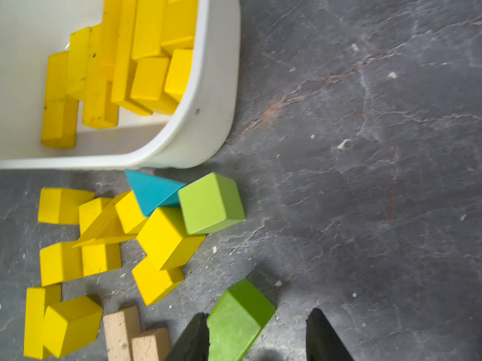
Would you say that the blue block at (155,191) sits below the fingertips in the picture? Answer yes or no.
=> No.
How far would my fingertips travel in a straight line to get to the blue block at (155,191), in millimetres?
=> I estimate 113 millimetres.
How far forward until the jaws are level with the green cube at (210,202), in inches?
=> Approximately 2.6 inches.
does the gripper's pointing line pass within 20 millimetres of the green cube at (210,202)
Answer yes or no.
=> No
